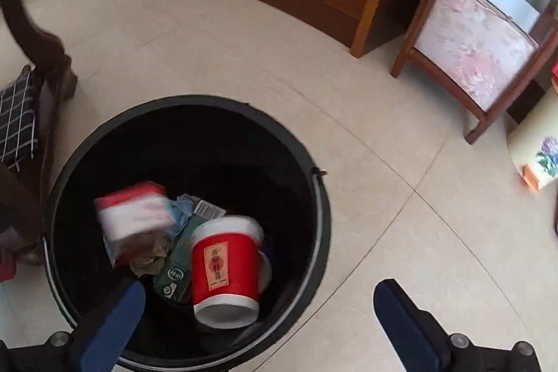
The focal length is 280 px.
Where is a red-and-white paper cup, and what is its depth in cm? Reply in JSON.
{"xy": [224, 252], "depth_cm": 25.0}
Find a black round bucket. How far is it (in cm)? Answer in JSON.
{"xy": [216, 150], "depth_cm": 30.2}
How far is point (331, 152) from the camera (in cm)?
52.0
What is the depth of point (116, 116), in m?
0.233
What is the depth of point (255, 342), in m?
0.162
